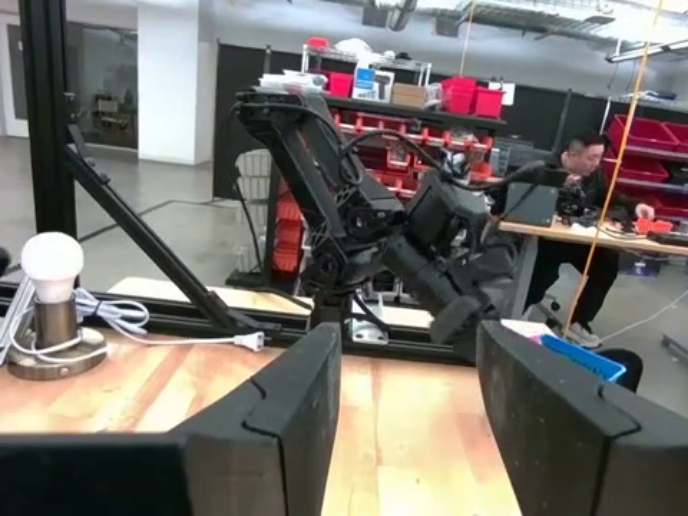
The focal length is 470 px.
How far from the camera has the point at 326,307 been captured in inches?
24.00

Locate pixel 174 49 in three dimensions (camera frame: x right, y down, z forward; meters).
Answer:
(-1.820, -2.238, 5.029)

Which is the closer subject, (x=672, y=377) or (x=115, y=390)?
(x=115, y=390)

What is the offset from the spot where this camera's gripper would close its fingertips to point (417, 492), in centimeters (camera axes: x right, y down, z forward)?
(5.4, 20.2, 32.2)

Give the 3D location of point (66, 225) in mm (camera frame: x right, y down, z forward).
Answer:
(-361, -42, 616)

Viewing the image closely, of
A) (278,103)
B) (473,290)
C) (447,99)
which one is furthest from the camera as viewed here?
(447,99)

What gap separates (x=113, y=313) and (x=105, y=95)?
5.477 metres

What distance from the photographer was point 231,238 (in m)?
3.859

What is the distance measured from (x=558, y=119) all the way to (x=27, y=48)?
493.4 cm

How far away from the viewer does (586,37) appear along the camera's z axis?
4.661 metres

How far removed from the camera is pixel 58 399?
508 mm

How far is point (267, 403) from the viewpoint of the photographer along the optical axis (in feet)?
0.218

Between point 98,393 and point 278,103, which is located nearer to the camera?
point 98,393

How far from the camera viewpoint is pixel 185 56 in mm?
5047

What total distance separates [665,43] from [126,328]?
221.64 inches

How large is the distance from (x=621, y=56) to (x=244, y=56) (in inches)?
151.29

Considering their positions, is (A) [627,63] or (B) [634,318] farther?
(A) [627,63]

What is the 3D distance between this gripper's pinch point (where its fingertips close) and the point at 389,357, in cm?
57.7

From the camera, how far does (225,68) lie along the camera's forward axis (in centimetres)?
450.0

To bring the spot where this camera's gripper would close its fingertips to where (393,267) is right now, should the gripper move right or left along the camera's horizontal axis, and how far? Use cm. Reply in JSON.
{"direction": "right", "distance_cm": 4.1}

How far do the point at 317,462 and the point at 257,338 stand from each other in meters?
0.580

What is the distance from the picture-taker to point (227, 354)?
2.085ft

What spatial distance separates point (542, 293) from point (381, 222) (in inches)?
97.85

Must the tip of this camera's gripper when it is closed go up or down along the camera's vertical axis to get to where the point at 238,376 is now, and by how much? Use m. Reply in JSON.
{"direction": "down", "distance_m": 0.130}

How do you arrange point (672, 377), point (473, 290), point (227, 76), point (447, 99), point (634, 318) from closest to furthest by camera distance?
point (473, 290), point (447, 99), point (672, 377), point (634, 318), point (227, 76)

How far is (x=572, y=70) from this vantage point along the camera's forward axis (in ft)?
15.603

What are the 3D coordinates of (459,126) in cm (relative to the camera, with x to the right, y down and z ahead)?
(56.4, -64.0, 223.9)
